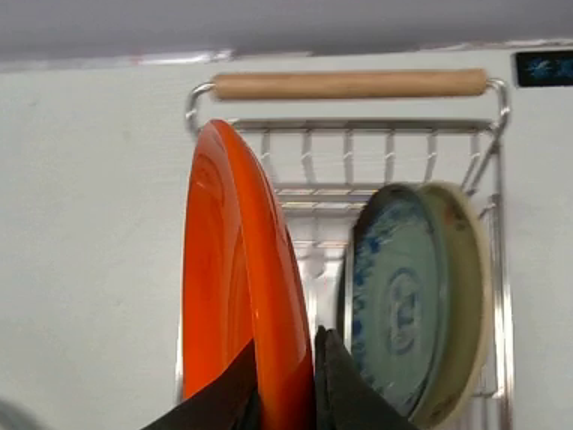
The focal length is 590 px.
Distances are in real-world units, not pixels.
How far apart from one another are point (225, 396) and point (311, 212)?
1.259ft

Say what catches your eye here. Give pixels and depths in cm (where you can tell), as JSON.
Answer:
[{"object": "rack", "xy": [354, 87], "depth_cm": 31.6}, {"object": "plate", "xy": [237, 267]}]

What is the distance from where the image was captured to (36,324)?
1.610ft

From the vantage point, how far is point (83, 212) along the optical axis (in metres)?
0.516

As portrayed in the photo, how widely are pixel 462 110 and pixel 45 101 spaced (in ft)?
1.210

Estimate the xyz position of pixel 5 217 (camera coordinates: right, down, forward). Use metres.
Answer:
(-0.243, 0.004, 0.525)

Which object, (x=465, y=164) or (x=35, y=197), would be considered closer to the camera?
(x=465, y=164)

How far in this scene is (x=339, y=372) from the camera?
0.106m

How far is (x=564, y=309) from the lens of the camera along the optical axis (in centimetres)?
43.1

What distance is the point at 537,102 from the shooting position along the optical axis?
19.11 inches

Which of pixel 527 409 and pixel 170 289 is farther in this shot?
pixel 170 289

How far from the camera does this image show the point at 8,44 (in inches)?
21.81

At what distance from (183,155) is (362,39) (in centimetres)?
18.5

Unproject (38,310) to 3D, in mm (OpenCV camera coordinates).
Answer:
(-206, 80, 494)

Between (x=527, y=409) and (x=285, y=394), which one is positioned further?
(x=527, y=409)

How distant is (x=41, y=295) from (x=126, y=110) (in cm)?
17.7

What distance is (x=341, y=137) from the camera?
502 mm

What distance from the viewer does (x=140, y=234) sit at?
0.502 m
